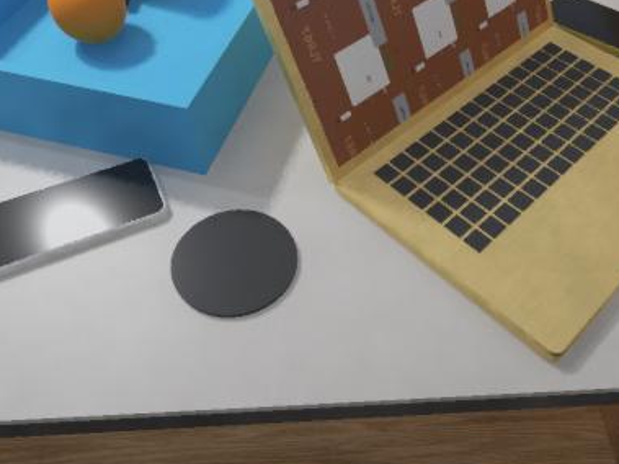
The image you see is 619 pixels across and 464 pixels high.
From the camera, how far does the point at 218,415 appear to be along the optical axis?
14.68 inches

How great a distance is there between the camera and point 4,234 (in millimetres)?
449

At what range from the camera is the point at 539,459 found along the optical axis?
919 millimetres

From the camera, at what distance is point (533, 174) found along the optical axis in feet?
1.508

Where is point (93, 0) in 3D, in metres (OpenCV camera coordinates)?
(-0.201, -0.218, 0.544)

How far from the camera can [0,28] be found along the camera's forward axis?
617 mm

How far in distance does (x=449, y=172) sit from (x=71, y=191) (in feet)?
1.019

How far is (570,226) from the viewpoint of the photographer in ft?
1.400

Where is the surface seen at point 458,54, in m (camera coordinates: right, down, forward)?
(0.138, -0.164, 0.510)

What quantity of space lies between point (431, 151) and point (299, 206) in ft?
0.409

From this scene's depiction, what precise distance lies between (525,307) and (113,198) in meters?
0.329

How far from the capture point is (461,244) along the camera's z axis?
421 millimetres

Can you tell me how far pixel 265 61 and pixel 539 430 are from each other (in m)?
0.777

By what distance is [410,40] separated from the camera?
475 millimetres

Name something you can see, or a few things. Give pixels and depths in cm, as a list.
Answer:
- phone [614,31]: 57.8 cm
- laptop [472,87]: 52.6 cm
